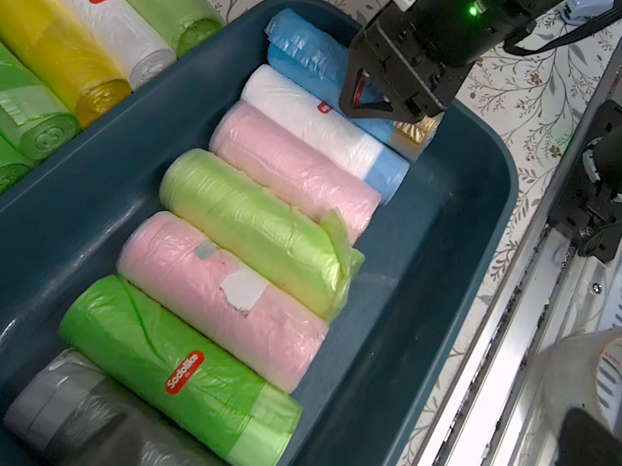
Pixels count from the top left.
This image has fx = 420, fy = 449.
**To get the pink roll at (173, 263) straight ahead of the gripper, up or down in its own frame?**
down

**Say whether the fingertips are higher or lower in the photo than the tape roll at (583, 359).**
lower

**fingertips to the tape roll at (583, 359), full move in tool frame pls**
0.177 m right, 0.159 m down, 0.165 m forward

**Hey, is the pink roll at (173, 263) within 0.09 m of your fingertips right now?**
no

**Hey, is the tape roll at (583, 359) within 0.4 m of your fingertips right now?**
yes

